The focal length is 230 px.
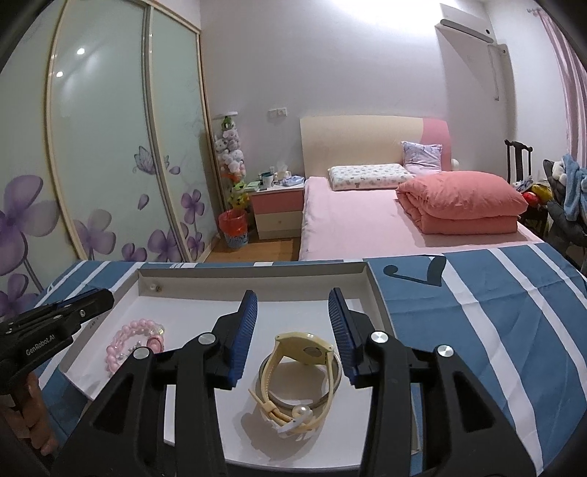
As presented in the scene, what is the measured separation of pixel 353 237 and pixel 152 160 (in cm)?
132.5

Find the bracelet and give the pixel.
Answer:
(136, 341)

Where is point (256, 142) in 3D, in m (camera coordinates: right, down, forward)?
(-0.349, -0.899, 1.990)

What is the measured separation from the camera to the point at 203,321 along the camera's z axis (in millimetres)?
231

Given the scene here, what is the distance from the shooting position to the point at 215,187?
2126 millimetres

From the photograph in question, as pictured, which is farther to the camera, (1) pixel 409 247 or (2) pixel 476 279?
(1) pixel 409 247

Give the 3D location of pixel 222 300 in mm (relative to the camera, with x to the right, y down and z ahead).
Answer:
(-87, 77, 262)

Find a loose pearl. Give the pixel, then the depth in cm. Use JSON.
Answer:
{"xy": [302, 413], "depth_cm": 11.3}

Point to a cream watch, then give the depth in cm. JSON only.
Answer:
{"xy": [305, 349], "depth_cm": 15.8}

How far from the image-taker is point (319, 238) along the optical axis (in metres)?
1.04

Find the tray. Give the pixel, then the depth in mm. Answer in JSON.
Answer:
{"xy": [257, 283], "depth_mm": 266}

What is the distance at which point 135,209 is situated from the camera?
1088 mm

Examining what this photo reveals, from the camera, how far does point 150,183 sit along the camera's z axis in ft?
3.98

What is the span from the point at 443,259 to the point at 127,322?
0.45 meters

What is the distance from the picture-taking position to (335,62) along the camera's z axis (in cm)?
158.3

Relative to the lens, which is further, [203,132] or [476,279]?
[203,132]

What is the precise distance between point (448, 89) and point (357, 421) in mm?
2638

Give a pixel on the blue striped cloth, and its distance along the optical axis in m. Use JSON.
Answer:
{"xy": [477, 312], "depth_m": 0.181}

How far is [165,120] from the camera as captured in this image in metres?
1.27

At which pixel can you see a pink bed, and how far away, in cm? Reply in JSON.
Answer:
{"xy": [367, 224], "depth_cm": 110.5}

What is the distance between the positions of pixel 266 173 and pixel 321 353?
6.545 feet

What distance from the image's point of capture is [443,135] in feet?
5.47

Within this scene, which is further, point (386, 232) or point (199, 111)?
point (199, 111)
